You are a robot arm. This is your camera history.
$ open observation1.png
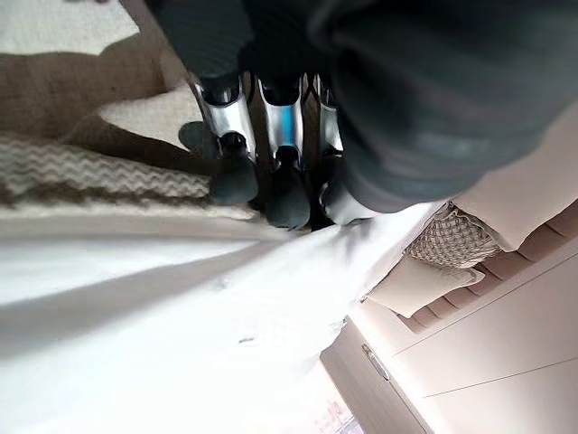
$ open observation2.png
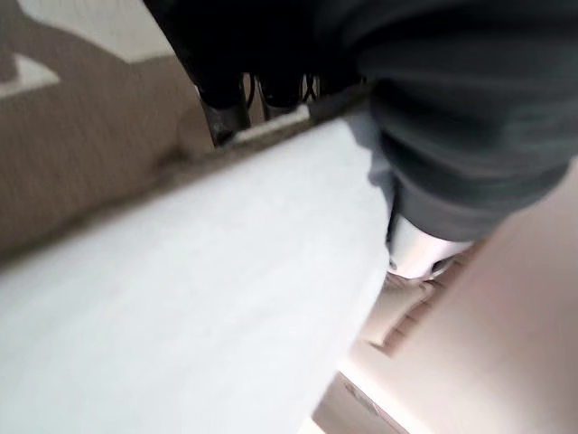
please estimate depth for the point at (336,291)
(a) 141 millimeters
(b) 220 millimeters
(a)
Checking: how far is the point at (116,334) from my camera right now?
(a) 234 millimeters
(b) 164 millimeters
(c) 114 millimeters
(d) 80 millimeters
(d)
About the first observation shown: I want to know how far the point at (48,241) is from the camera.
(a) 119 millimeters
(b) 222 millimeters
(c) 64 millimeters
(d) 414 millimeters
(a)
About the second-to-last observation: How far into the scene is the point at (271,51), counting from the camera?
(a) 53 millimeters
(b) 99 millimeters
(b)
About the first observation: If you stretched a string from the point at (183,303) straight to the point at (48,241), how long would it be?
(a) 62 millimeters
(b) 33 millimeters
(a)
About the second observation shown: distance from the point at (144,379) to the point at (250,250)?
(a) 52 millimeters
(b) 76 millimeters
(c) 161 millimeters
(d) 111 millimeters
(a)
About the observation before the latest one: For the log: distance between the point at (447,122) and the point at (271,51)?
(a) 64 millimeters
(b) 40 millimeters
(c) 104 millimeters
(a)
